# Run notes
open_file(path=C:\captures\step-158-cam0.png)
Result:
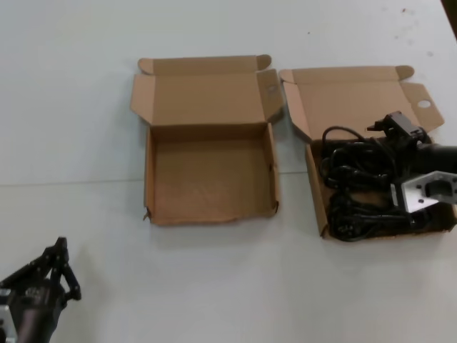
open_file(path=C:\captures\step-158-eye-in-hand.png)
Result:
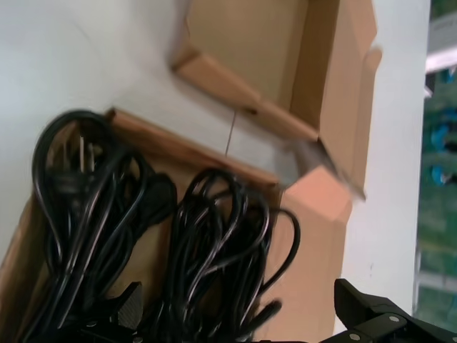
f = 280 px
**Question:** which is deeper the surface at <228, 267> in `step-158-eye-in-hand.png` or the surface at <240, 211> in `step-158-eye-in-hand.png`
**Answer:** the surface at <228, 267> in `step-158-eye-in-hand.png`

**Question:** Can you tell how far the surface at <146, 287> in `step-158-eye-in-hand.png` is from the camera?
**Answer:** approximately 9.6 inches

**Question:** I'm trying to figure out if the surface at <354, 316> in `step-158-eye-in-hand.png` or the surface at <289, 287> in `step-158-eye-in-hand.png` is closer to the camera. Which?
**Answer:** the surface at <354, 316> in `step-158-eye-in-hand.png`

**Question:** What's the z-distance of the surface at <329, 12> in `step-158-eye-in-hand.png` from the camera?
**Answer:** approximately 15.0 inches

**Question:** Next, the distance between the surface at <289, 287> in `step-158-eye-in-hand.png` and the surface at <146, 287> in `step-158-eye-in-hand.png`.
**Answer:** approximately 6.1 inches

